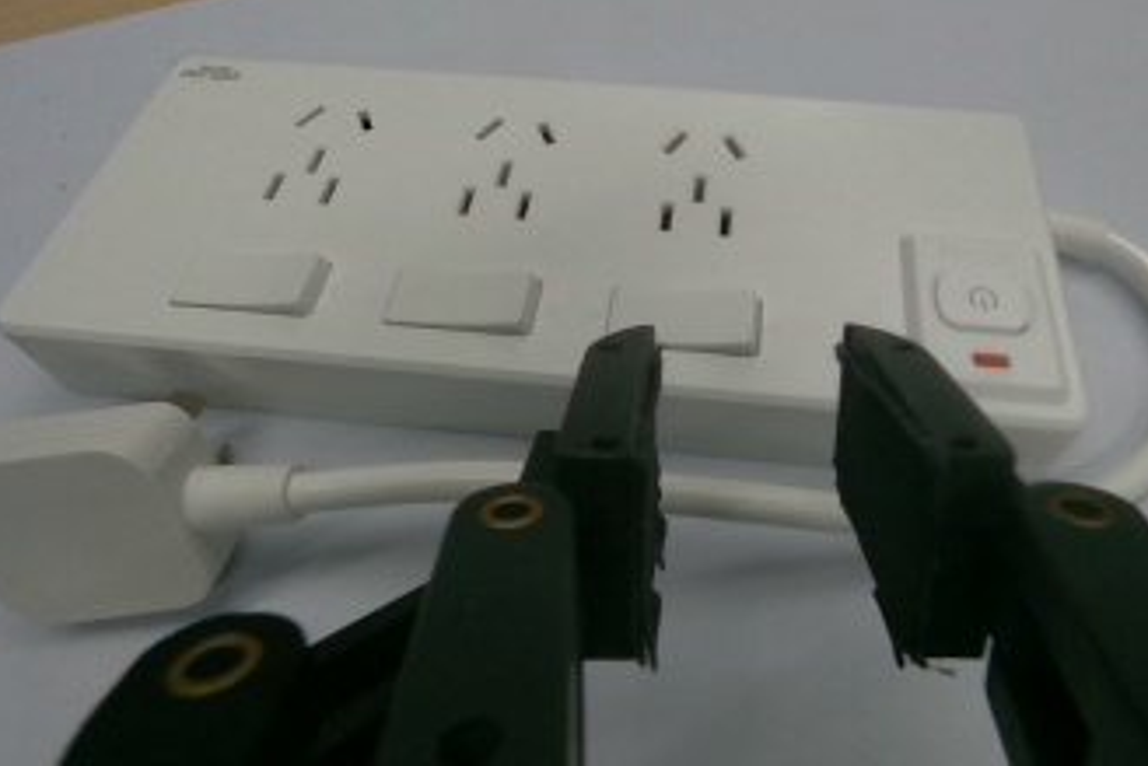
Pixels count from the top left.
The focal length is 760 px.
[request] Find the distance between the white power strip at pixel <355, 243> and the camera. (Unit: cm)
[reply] 16.0 cm.
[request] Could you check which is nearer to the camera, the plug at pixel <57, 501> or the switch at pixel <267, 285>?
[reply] The plug.
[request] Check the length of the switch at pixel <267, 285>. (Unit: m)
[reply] 0.029 m.
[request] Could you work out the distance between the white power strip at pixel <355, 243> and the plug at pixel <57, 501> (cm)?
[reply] 6.9 cm.
